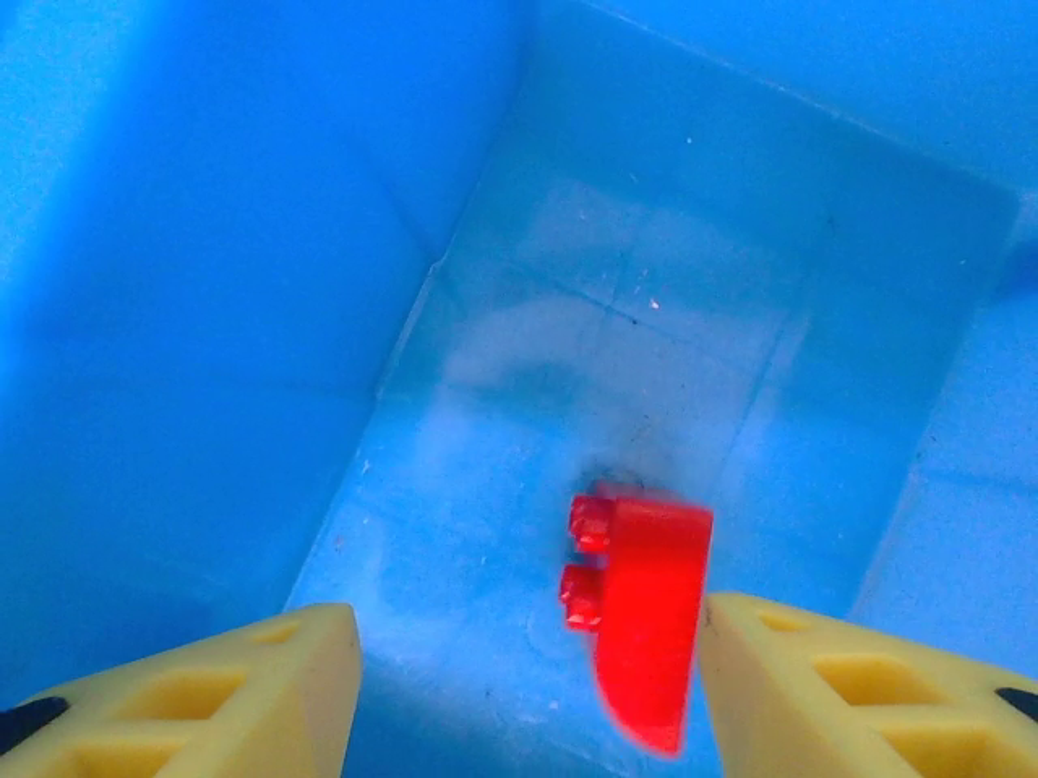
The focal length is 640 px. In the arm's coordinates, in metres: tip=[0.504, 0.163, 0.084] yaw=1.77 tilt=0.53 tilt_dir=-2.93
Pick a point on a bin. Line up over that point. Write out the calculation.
Bin: pixel (531, 177)
Going straight down, the gripper lands at: (529, 558)
Error right in the image ≈ 0.003 m
Error up in the image ≈ 0.093 m
Image right, in the arm's axes = (cos(yaw), sin(yaw)) = (cos(1.77), sin(1.77)) = (-0.198, 0.980)
Image up, in the arm's axes = (-sin(yaw), cos(yaw)) = (-0.980, -0.198)
Move = error right × image right + error up × image up = 0.003 × (-0.198, 0.980) + 0.093 × (-0.980, -0.198) = (-0.092, -0.015) m
Goal = tip + move = (0.504, 0.163) + (-0.092, -0.015) = (0.412, 0.148) m
Length of the move = √((-0.092)² + (-0.015)²) = 0.093 m
Lined up before the move (within 0.02 m)? 0.093 ≥ 0.02, so no
